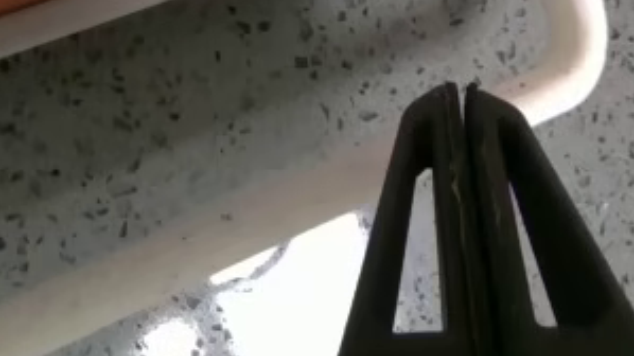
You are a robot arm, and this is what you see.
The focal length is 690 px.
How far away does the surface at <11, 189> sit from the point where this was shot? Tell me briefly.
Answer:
Around 157 millimeters.
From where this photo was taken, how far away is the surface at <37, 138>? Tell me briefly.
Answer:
The depth is 156 millimeters.
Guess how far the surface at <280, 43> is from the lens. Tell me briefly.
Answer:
165 millimeters.
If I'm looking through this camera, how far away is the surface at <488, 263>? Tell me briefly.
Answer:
It's about 85 millimeters away.
